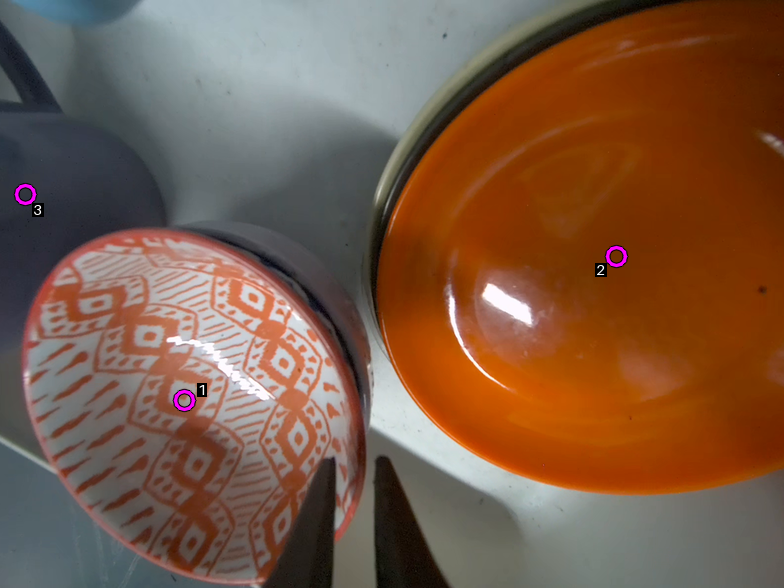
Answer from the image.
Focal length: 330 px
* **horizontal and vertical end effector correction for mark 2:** 9 centimeters to the right, 5 centimeters up.
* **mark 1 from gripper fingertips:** 9 centimeters.
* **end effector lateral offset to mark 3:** 11 centimeters to the left.
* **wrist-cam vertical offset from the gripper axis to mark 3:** 6 centimeters up.
